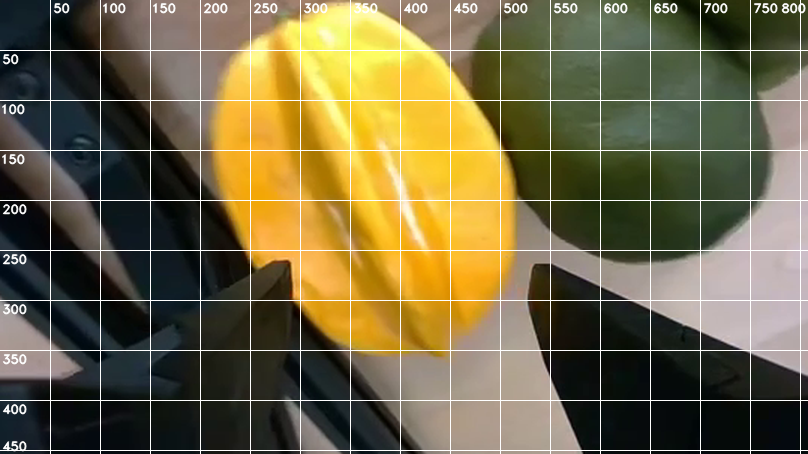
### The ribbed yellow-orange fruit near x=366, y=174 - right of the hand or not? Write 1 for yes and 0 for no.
0

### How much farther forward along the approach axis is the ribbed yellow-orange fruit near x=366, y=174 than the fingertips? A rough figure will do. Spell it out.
twenty-two millimetres

